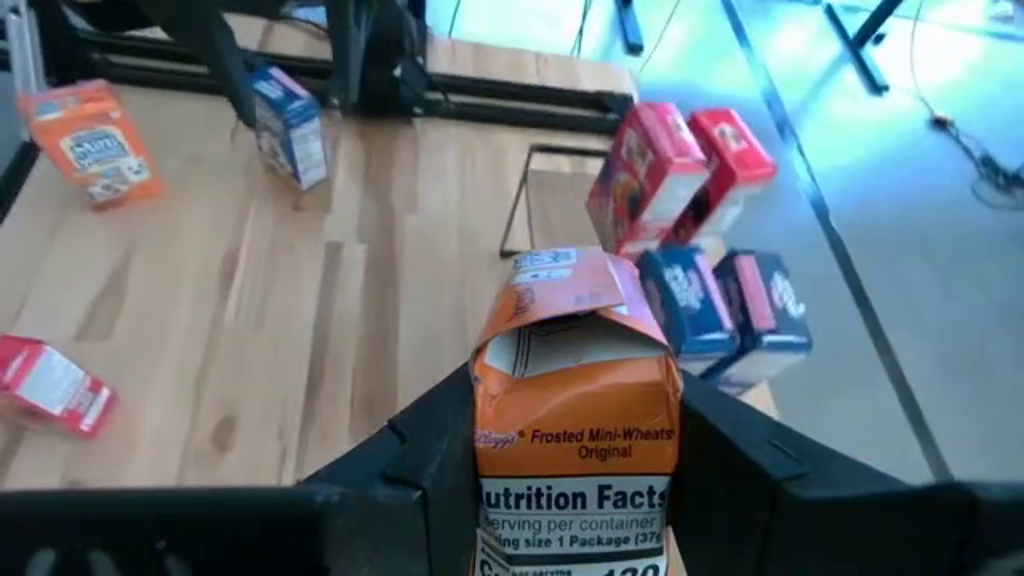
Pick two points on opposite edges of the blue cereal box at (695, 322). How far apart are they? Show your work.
Real span ~ 7.8 cm
Edge pixels: (664, 248), (712, 363)
Span in the image = sqrt((712 - 664)**2 + (363 - 248)**2) = 125 px
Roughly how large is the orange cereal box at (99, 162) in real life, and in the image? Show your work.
Real span ~ 12.1 cm
Edge pixels: (63, 89), (119, 202)
Span in the image = sqrt((119 - 63)**2 + (202 - 89)**2) = 126 px
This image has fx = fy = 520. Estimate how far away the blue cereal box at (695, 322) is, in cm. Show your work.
Distance from the camera = focal length * real span / span in the image = 520 * 7.8 / 125 = 32.4 cm
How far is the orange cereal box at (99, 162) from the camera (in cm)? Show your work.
Distance from the camera = focal length * real span / span in the image = 520 * 12.1 / 126 = 49.9 cm
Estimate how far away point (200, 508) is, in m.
0.035
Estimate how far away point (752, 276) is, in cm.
33.6
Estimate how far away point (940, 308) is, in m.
1.973
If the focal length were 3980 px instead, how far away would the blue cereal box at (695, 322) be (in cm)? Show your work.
Distance from the camera = focal length * real span / span in the image = 3980 * 7.8 / 125 = 248.4 cm
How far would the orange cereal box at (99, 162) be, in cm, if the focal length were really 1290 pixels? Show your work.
Distance from the camera = focal length * real span / span in the image = 1290 * 12.1 / 126 = 123.9 cm
